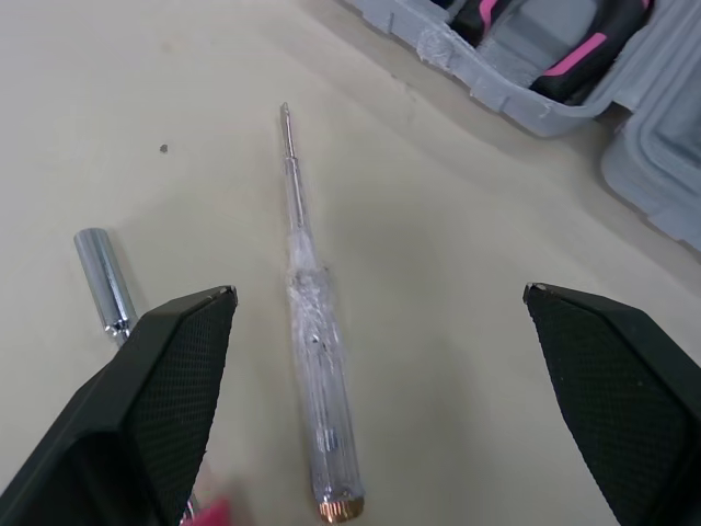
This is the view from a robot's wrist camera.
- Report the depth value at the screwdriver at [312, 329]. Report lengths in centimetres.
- I'd say 13.4 cm.
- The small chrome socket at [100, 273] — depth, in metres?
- Looks like 0.135 m.
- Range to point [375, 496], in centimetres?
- The depth is 12.0 cm.
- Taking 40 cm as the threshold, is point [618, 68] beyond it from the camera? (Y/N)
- N
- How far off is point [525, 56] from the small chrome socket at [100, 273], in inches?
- Approximately 6.5 in.
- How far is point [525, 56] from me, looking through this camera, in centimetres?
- Looks like 15.6 cm.
